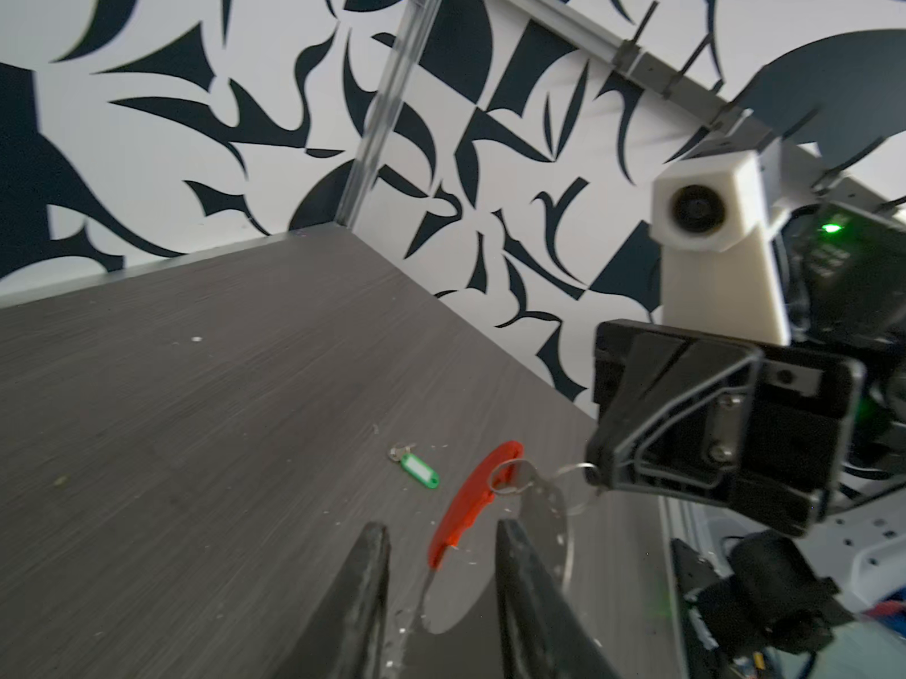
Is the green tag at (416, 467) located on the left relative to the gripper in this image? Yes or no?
yes
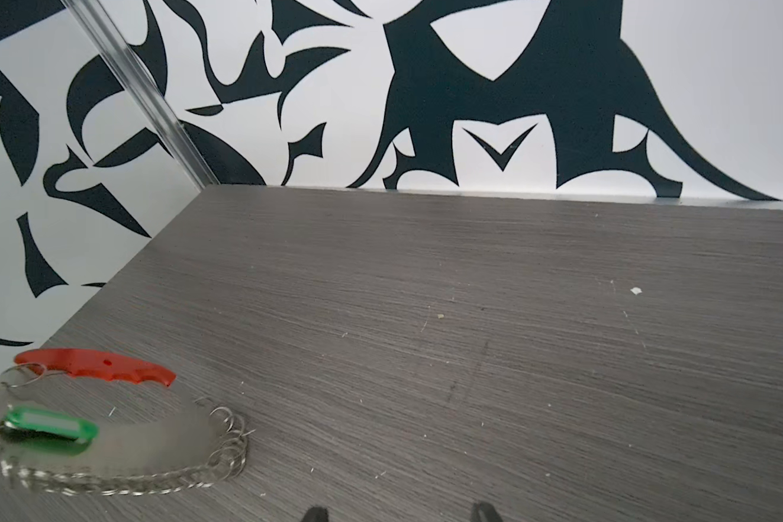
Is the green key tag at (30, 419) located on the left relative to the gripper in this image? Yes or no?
yes
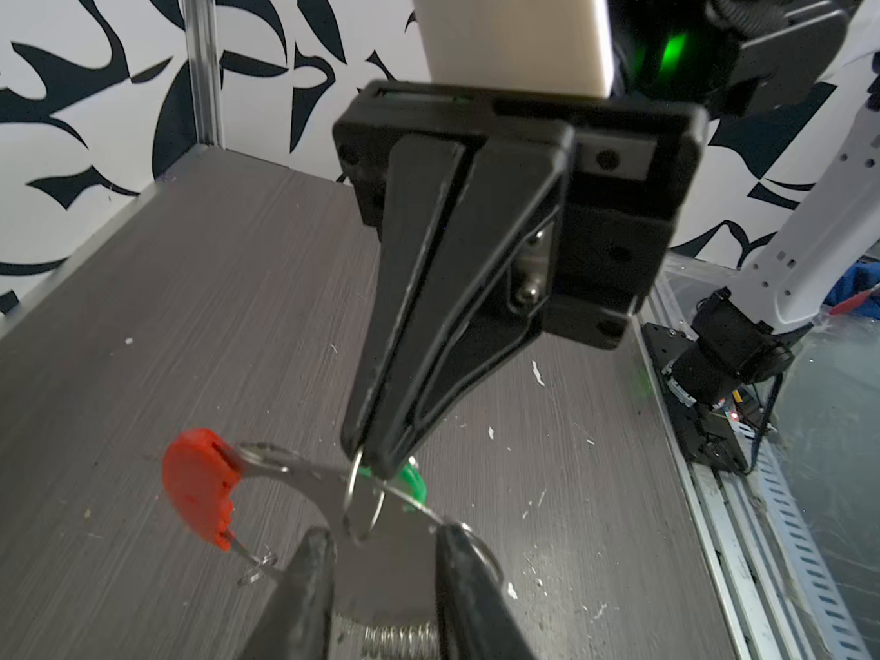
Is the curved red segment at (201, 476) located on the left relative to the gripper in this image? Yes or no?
yes
